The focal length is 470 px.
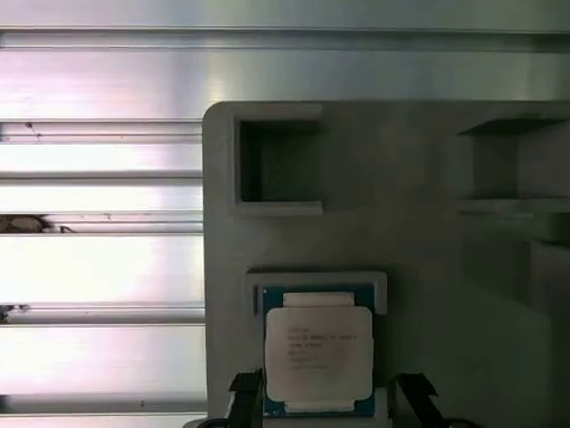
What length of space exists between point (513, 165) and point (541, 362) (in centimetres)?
8.8

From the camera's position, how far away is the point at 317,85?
20.4 centimetres

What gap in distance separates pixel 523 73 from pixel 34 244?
0.746 feet

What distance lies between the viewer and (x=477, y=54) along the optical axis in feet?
0.66

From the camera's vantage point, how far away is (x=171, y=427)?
21.0 centimetres

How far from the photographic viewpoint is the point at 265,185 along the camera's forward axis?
199 millimetres

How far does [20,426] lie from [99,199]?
108 millimetres

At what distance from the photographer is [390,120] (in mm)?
198

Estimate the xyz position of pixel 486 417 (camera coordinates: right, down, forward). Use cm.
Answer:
(8.9, 9.0, 20.5)

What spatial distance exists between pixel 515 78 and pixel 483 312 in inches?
4.08

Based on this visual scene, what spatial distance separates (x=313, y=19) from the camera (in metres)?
0.20

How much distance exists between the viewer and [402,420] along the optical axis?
5.17 inches

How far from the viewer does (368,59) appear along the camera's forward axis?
0.20 m

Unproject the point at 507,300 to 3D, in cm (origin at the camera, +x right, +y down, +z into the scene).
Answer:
(9.7, 3.8, 20.2)
